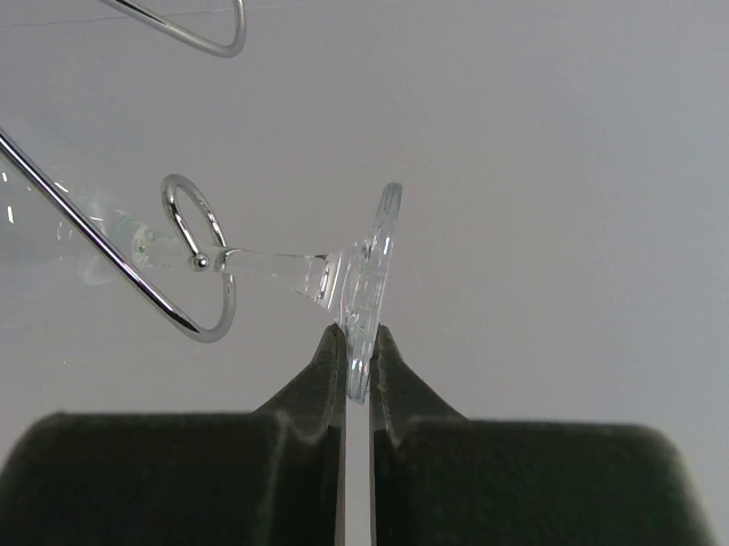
Estimate depth: the point at (525, 229). Answer in millimetres.
~309 millimeters
In three-dimensional space, how far apart are the point at (525, 229) and the point at (19, 46)? Answer in millimetres.
~382 millimeters
what is distance of the point at (19, 46) to the camera
Answer in millimetres.
~318 millimeters
What depth would a depth sensor at the camera report for the point at (674, 385)? Answer in millimetres.
~314 millimeters
i need the depth for the point at (621, 60)
Answer in millimetres.
~293 millimeters
Checking: how far is the point at (365, 76) from my camera right now? Answer in millimetres.
~303 millimeters
So how far away from us is the point at (463, 365) in this picture? Answer in millimetres.
~322 millimeters
